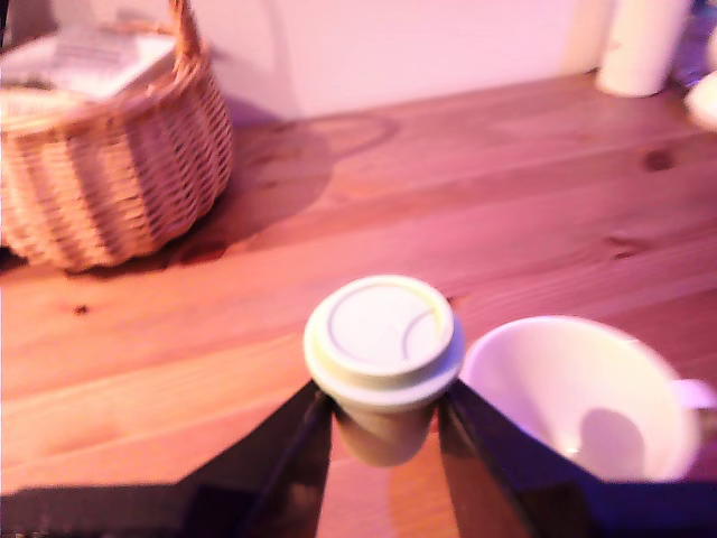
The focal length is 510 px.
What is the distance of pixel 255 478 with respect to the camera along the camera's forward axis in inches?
3.22

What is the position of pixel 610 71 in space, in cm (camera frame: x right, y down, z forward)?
(27.9, -21.9, 56.5)

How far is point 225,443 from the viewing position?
27.2 centimetres

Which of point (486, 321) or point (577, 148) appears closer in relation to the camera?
point (486, 321)

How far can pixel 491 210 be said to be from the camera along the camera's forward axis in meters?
0.419

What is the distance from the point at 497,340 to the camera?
8.48 inches

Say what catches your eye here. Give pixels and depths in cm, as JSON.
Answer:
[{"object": "pale coffee capsule", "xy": [383, 335], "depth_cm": 11.1}, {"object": "table", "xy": [538, 202], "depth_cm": 42.3}, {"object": "coffee cup", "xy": [561, 382], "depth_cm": 23.0}, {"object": "woven wicker basket", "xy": [101, 169], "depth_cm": 31.8}]

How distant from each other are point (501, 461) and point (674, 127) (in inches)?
21.27

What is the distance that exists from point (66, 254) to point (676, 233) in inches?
17.25

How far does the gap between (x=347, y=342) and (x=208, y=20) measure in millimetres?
471

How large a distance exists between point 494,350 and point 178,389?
0.186 meters

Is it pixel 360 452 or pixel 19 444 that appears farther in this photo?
pixel 19 444

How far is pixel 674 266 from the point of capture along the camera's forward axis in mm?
357

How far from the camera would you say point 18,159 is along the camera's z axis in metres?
0.295

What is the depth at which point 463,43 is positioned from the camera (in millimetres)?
562

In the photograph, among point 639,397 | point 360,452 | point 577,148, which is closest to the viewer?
point 360,452

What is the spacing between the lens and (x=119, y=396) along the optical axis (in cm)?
29.8

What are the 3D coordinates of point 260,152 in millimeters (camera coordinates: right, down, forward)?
(-97, -117, 511)
